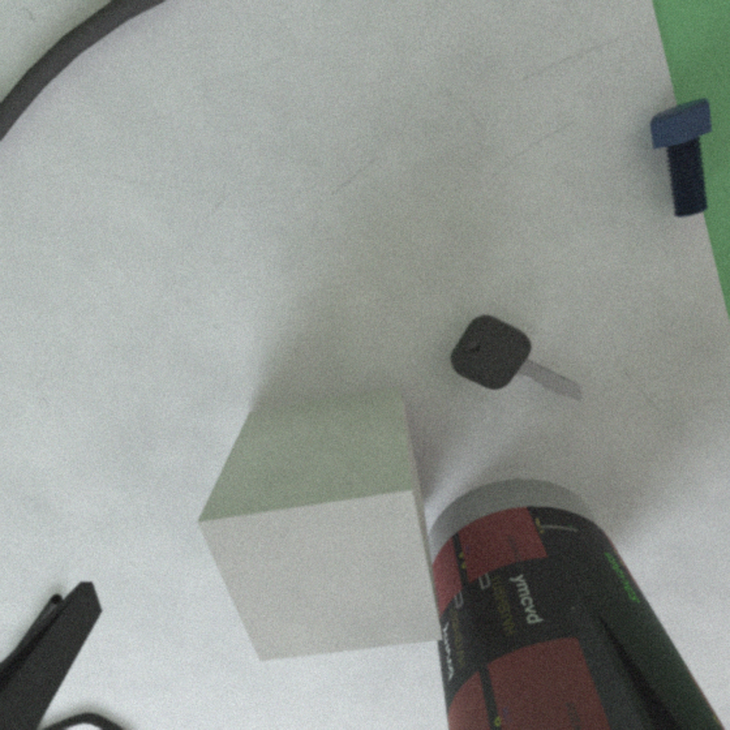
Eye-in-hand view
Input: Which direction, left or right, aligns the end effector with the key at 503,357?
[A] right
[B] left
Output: A
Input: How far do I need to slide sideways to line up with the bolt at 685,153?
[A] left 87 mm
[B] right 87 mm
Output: B
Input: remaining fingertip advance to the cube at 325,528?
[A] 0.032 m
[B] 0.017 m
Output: B
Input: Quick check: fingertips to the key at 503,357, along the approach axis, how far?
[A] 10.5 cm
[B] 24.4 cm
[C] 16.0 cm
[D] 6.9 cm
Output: D
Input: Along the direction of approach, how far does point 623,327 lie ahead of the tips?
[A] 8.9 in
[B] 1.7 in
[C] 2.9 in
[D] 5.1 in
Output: C
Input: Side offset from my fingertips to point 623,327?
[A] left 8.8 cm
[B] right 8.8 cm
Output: B
